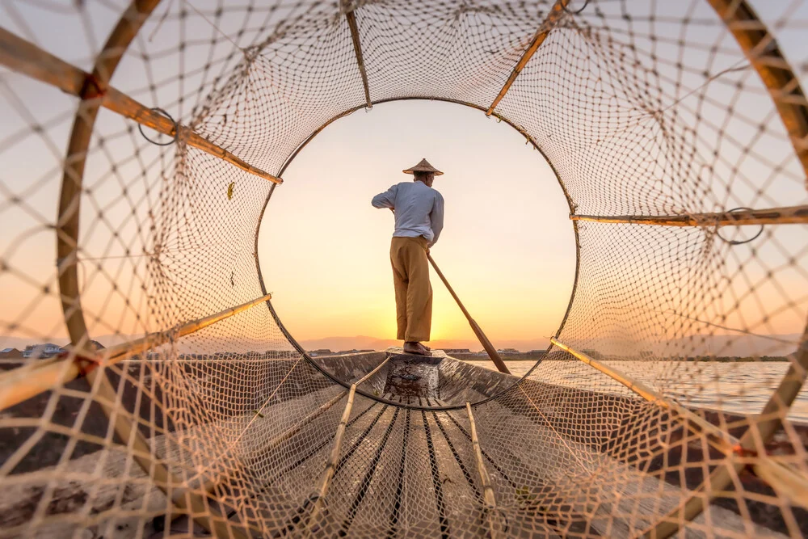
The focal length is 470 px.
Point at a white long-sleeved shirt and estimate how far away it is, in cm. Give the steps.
Location: (414, 210)
Endpoints: (387, 190), (441, 229)
Size in the image = √((441 - 387)² + (229 - 190)²) = 67 px
Real size ≈ 56.8 cm
Distance = focal length · real size / size in the image = 470 · 56.8 / 67 = 398.4 cm
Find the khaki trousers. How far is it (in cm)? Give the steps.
Location: (412, 288)
Endpoints: (408, 237), (416, 341)
Size in the image = √((416 - 408)² + (341 - 237)²) = 104 px
Real size ≈ 87.9 cm
Distance = focal length · real size / size in the image = 470 · 87.9 / 104 = 397.2 cm
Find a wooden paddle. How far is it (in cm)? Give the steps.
Location: (470, 319)
Endpoints: (391, 208), (506, 372)
Size in the image = √((506 - 391)² + (372 - 208)²) = 200 px
Real size ≈ 183.1 cm
Distance = focal length · real size / size in the image = 470 · 183.1 / 200 = 430.3 cm
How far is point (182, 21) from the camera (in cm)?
156.1
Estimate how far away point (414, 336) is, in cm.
395.1
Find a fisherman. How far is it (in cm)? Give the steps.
Location: (413, 251)
Endpoints: (413, 353), (421, 159)
Size in the image = √((421 - 413)² + (353 - 159)²) = 194 px
Real size ≈ 164.5 cm
Distance = focal length · real size / size in the image = 470 · 164.5 / 194 = 398.5 cm
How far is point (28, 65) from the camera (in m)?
1.27
